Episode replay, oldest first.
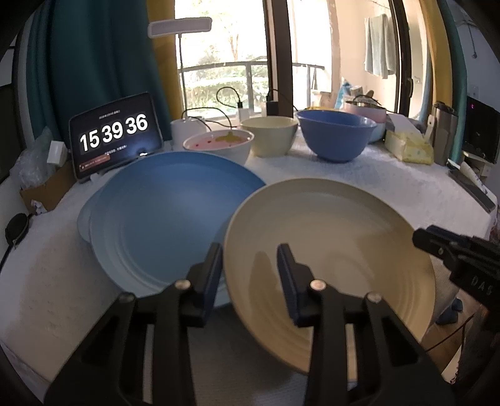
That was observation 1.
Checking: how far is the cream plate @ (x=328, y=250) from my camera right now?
16.4 cm
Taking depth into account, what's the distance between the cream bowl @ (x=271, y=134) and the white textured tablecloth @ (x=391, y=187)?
23.0 cm
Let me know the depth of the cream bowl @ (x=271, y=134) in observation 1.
32.5 cm
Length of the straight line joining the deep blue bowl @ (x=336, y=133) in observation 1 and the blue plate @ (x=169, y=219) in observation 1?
27.1 cm
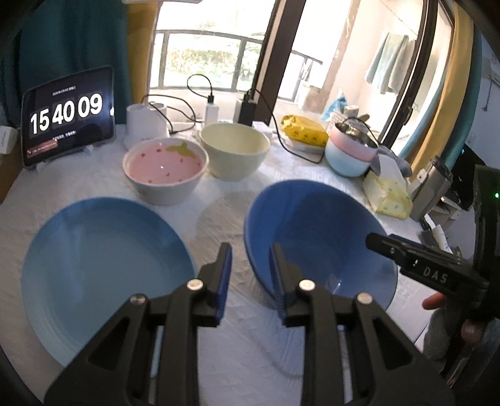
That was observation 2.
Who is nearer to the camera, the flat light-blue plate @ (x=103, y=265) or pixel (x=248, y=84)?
the flat light-blue plate @ (x=103, y=265)
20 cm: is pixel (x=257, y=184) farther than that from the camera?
yes
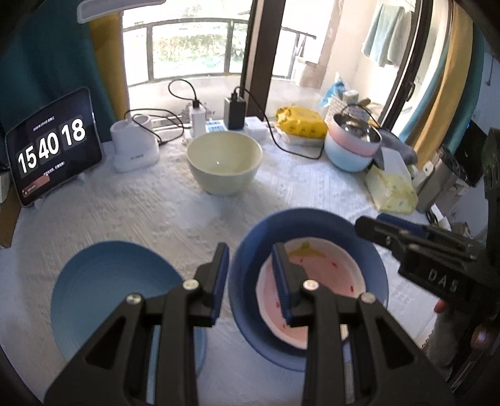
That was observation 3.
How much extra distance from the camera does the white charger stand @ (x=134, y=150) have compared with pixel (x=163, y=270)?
13.8 cm
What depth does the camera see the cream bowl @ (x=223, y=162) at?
34.3 cm
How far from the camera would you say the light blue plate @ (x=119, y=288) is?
17.7 cm
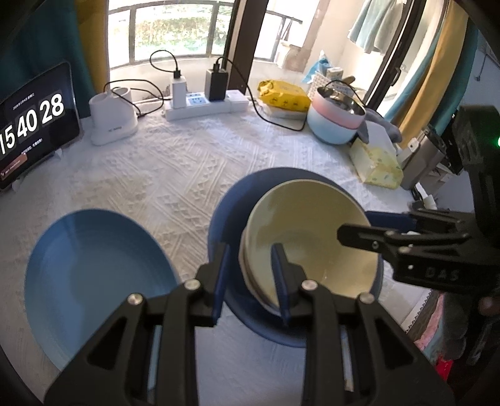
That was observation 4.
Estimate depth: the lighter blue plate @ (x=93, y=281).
14.3 cm
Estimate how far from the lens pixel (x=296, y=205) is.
16.5 cm
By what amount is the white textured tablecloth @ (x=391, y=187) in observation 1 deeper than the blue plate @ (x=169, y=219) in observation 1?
7.3 cm
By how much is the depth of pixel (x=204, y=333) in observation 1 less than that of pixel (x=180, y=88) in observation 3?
140.0 cm
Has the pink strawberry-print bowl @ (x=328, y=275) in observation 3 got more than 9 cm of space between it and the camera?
yes
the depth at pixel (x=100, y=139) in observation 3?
33.7 cm
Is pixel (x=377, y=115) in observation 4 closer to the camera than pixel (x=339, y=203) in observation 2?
no
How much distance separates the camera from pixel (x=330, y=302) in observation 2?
6.5 cm
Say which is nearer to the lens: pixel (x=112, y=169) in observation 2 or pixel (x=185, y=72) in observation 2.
pixel (x=112, y=169) in observation 2
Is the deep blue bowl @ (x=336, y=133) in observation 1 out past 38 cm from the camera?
no
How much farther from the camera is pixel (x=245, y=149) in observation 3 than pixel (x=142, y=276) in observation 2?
16.1 cm
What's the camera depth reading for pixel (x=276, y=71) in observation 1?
53.9 cm
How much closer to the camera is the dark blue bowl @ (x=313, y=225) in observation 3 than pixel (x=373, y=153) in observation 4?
10.4 cm
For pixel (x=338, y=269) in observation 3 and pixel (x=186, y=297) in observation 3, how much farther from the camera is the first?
12.5 cm
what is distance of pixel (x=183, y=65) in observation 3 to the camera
141.2 cm
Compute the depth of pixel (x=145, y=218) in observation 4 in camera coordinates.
21.4 cm
